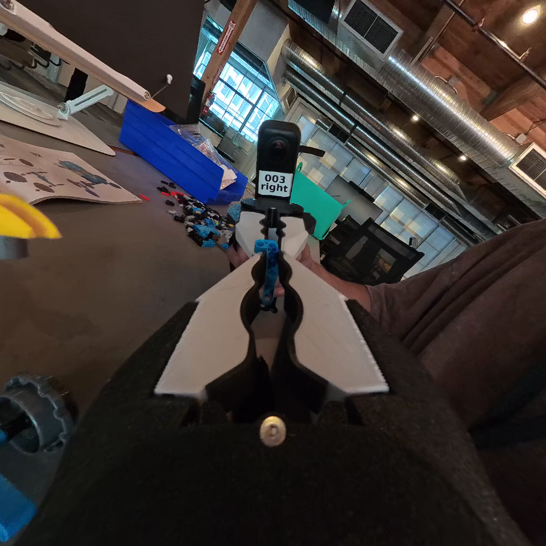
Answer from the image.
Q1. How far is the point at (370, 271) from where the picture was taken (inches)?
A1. Approximately 60.3 inches.

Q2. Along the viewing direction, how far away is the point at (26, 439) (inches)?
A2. Approximately 4.3 inches.

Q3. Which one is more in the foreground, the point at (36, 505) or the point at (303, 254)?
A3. The point at (36, 505).

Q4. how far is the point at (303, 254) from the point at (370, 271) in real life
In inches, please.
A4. Approximately 54.5 inches.

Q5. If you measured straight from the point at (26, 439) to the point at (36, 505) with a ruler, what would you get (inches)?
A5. Approximately 1.1 inches.

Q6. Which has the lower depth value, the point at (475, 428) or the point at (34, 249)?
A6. The point at (34, 249).

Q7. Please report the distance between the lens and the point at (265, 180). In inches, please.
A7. Approximately 11.1 inches.

